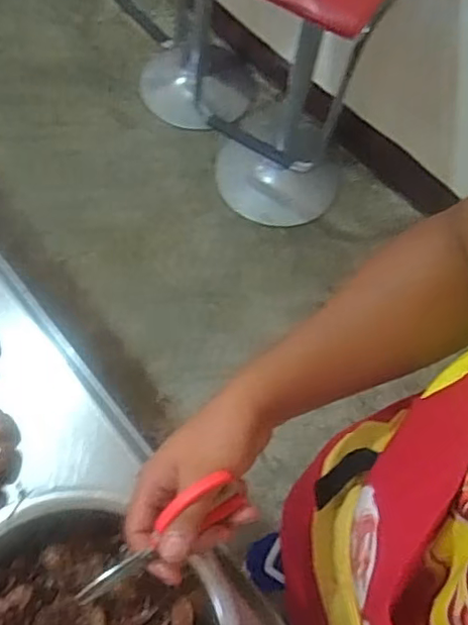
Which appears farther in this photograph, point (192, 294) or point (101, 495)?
point (192, 294)

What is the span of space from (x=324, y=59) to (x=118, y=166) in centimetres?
67.7

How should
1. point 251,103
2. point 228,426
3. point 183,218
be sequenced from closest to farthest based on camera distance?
point 228,426
point 183,218
point 251,103

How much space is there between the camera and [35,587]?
57.5cm

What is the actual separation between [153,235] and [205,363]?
0.42m

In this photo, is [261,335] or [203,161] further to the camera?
[203,161]

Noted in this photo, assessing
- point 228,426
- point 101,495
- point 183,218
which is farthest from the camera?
point 183,218

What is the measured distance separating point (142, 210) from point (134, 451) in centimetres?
119.3

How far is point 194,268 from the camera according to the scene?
1690mm

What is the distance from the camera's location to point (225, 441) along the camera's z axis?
0.47 metres

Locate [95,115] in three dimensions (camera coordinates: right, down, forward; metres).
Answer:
(-0.459, -0.648, 1.921)

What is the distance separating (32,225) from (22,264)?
14.7cm

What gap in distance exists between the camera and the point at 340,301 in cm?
52.9

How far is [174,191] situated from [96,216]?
9.93 inches

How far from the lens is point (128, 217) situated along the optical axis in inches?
68.88

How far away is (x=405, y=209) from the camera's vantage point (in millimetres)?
1896

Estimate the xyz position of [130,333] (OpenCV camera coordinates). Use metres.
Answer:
(-0.279, 0.056, 1.578)

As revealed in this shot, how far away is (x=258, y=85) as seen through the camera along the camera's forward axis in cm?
204.9

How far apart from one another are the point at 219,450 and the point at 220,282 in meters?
1.21

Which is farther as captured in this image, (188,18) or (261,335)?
(188,18)

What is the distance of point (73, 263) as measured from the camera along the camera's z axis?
5.409ft

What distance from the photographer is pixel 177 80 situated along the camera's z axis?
1.99 metres

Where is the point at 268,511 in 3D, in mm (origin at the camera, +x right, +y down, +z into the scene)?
(78, 464, 1414)
